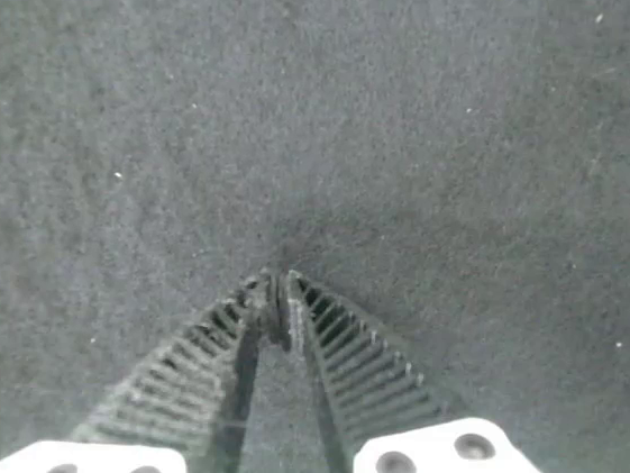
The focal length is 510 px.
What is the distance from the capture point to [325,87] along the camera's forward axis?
0.461ft

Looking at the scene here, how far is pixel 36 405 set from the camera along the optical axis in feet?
0.54

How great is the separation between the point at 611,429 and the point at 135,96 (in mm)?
174

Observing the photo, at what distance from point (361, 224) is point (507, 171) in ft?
0.14

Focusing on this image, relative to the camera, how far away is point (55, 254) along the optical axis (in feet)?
0.50

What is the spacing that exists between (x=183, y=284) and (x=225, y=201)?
2.9 centimetres

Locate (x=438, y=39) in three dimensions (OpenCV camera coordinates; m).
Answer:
(0.034, -0.054, 0.137)

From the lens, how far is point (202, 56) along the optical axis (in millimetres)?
139

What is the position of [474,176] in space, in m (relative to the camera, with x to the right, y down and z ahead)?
(0.045, -0.017, 0.144)

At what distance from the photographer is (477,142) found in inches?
5.60

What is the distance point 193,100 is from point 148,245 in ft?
0.15

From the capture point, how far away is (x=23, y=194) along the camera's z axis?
0.15 meters

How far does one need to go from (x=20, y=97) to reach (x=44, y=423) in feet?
0.33

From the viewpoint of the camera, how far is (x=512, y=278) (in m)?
0.15

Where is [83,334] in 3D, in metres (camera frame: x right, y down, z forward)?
(-0.071, 0.030, 0.158)

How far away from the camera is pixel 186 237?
0.15 metres

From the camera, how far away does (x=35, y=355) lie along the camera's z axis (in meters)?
0.16

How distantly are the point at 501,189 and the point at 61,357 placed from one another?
5.58 inches
